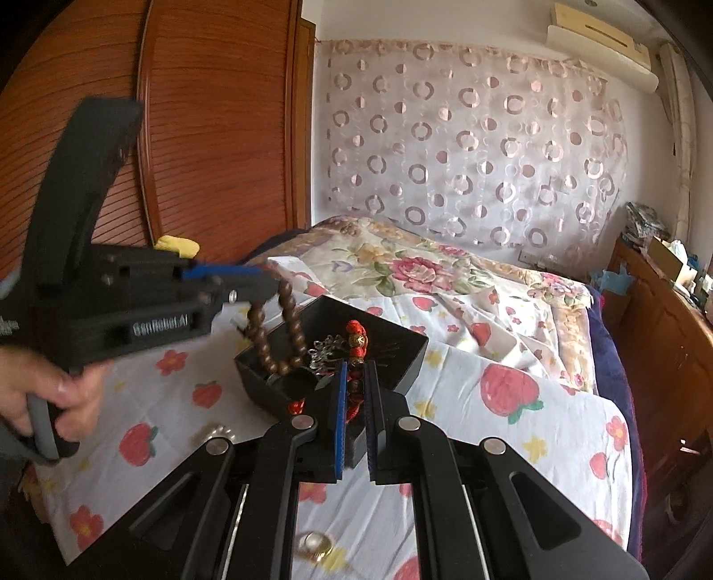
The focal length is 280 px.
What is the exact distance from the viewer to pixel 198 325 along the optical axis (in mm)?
101

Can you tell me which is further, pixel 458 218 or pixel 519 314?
pixel 458 218

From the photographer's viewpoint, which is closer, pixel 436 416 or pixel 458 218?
pixel 436 416

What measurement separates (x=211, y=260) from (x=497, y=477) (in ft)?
3.56

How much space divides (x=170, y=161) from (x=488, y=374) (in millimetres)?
969

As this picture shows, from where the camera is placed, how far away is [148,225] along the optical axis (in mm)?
666

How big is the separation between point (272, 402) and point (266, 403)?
0.65 inches

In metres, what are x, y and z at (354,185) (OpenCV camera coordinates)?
(-0.004, -0.914, 2.050)

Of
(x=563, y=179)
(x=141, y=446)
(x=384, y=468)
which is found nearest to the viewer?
(x=384, y=468)

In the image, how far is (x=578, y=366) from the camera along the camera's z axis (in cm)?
60.9

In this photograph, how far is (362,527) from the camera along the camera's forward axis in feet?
0.50

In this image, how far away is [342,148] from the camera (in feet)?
6.32

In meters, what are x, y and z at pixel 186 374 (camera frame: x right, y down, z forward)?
(-0.193, 0.084, 0.265)

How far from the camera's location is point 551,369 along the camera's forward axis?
559 mm

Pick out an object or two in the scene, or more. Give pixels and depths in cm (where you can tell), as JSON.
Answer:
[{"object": "red braided cord bracelet", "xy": [357, 341]}, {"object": "open black jewelry box", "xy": [403, 357], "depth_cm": 25.6}, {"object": "gold ring", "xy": [314, 544]}]

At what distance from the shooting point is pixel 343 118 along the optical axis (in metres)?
1.78

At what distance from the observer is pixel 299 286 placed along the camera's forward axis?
764 millimetres

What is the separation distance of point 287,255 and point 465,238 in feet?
4.57
